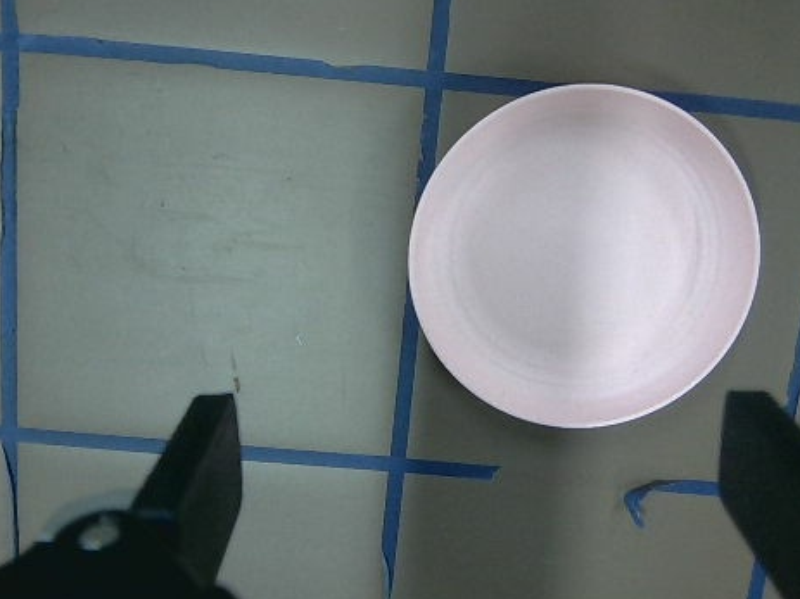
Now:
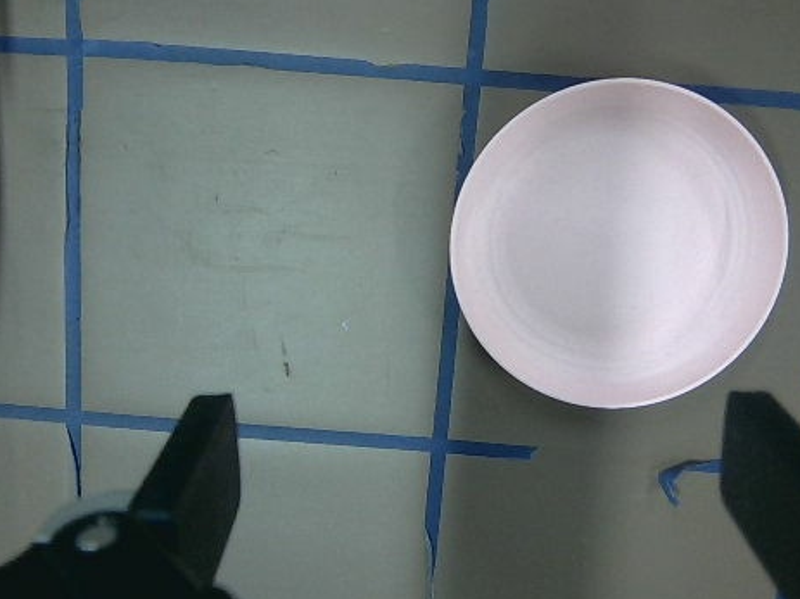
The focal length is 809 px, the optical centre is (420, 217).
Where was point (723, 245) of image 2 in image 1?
[692, 259]
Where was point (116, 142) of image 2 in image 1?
[55, 144]
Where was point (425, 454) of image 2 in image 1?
[383, 474]
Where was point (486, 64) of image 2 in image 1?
[448, 67]
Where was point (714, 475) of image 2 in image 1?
[682, 495]
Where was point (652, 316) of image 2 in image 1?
[618, 332]
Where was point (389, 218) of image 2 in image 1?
[346, 227]
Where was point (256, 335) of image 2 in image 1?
[204, 349]
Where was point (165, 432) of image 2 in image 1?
[105, 448]
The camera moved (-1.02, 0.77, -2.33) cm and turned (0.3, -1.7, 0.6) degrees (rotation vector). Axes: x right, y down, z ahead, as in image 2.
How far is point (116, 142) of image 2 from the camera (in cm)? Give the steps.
In image 1: (55, 144)
Lens distortion: small
Without the rotation = (55, 144) rotated by (-0.3, 1.7, -0.6) degrees = (83, 153)
Shift in x = 83 - 116 = -33 px
Pixels from centre = 83 - 420 = -337 px
Depth = (focal length * move right - pixels from centre * move ahead) / shift = (809 * (-1.02) - (-337) * (-2.33)) / (-33) = (-825.18 - 785.21) / (-33) = -1610.39 / (-33) = 48.8 cm
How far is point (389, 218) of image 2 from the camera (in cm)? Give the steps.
In image 1: (346, 227)
Lens distortion: small
Without the rotation = (346, 227) rotated by (-0.3, 1.7, -0.6) degrees = (370, 232)
Shift in x = 370 - 389 = -19 px
Pixels from centre = 370 - 420 = -50 px
Depth = (focal length * move right - pixels from centre * move ahead) / shift = (809 * (-1.02) - (-50) * (-2.33)) / (-19) = (-825.18 - 116.5) / (-19) = -941.68 / (-19) = 49.6 cm
